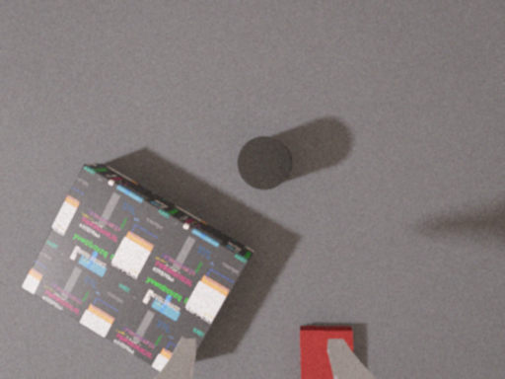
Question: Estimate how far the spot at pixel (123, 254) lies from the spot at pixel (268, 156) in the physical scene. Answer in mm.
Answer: 104

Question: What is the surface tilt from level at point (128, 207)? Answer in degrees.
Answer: 0

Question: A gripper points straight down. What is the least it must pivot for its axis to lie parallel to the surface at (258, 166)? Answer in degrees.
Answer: 90

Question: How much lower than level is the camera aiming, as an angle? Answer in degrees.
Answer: 82

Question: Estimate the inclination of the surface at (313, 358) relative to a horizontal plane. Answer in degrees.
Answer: 0

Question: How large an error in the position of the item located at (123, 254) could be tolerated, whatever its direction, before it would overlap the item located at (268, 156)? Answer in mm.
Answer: 38

